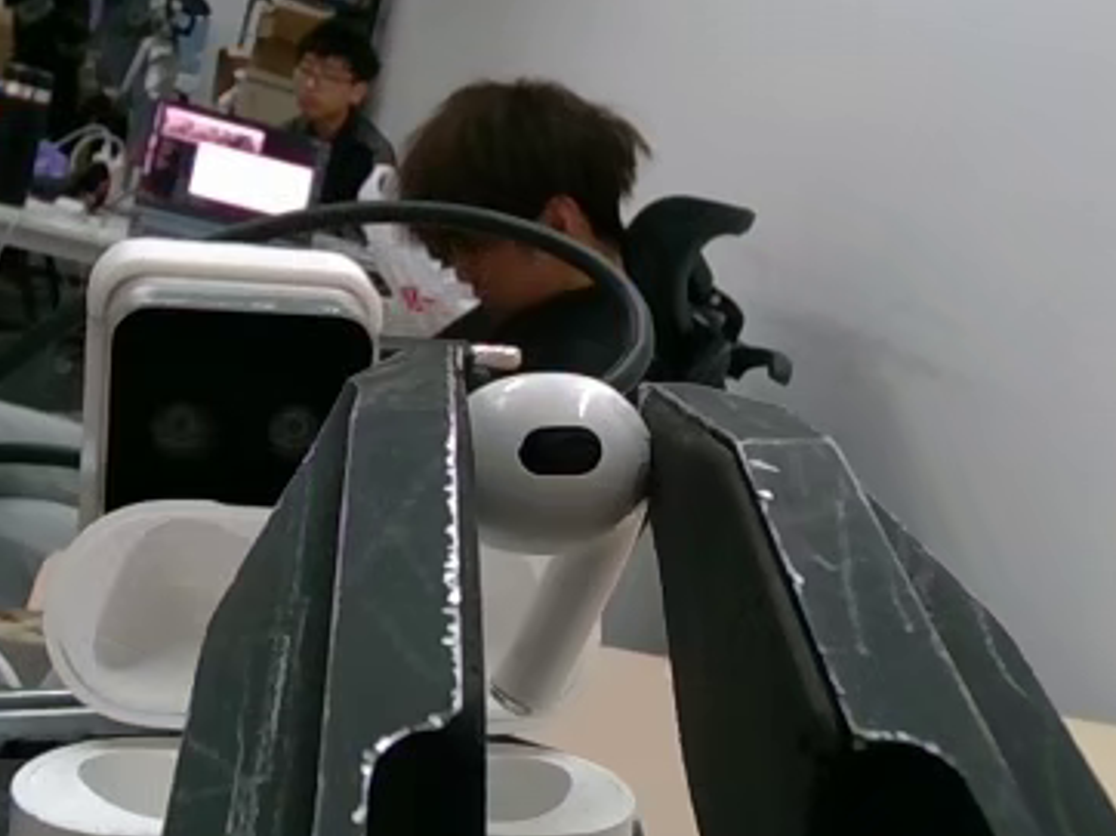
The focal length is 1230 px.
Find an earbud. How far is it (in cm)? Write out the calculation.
Location: (562, 445)
Endpoints: (556, 376), (567, 548)
Span in the image = sqrt((567 - 556)^2 + (548 - 376)^2) = 172 px
Real span: about 1.4 cm
Depth = focal length * real span / span in the image = 1230 * 1.4 / 172 = 10.0 cm
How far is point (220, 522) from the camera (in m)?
0.163
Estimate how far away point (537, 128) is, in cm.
128.8
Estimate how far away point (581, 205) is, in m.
1.299
